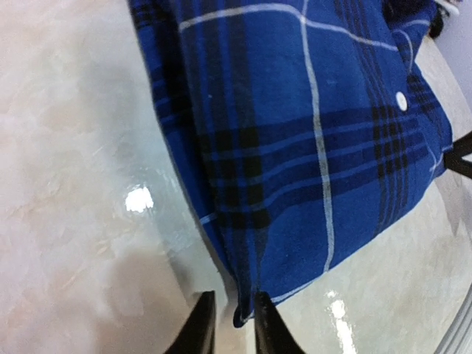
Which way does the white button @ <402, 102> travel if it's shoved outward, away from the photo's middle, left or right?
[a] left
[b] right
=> [b] right
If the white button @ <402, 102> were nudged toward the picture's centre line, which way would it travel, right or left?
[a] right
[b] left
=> [b] left
